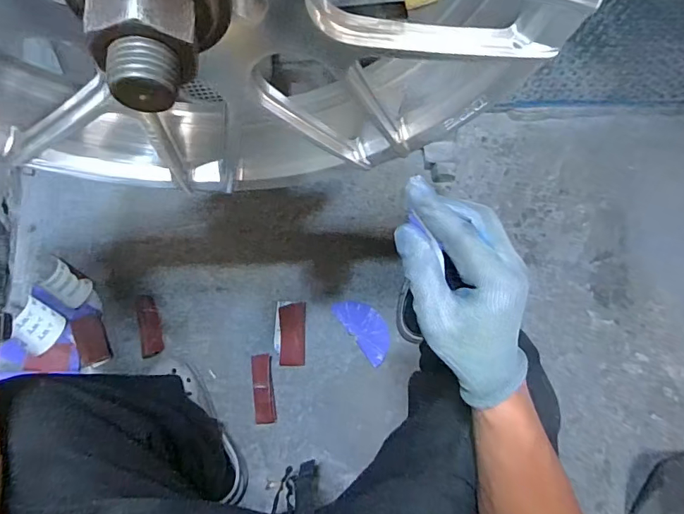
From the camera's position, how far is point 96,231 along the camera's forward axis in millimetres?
875

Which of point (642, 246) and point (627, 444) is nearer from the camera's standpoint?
point (627, 444)

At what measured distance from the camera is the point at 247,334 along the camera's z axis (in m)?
0.855

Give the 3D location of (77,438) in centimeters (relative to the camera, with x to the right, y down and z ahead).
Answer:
(-24.3, 16.6, 40.5)

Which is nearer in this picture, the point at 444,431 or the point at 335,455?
the point at 444,431

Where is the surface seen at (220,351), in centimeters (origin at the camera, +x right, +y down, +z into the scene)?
(-23.3, 18.2, 84.6)

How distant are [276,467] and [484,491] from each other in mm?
523

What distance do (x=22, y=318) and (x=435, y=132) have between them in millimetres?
887

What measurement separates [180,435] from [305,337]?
316 mm

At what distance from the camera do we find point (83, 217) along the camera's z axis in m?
0.882

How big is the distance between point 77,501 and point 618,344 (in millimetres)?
936

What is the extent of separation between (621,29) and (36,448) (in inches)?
53.93

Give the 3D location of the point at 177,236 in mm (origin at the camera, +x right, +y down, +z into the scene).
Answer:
(-333, -42, 894)

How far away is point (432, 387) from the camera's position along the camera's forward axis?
1.546 ft

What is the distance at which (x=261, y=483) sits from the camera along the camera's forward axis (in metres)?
0.794

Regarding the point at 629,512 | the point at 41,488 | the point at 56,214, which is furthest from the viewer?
the point at 56,214

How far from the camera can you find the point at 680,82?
101.5 centimetres

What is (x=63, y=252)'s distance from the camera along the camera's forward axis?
872 mm

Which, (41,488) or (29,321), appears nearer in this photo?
(41,488)

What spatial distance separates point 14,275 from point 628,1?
1.520 meters

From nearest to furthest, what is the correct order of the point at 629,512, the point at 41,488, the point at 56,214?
the point at 41,488 → the point at 629,512 → the point at 56,214

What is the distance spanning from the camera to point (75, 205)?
887 millimetres

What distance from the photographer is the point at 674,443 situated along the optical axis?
0.842 meters
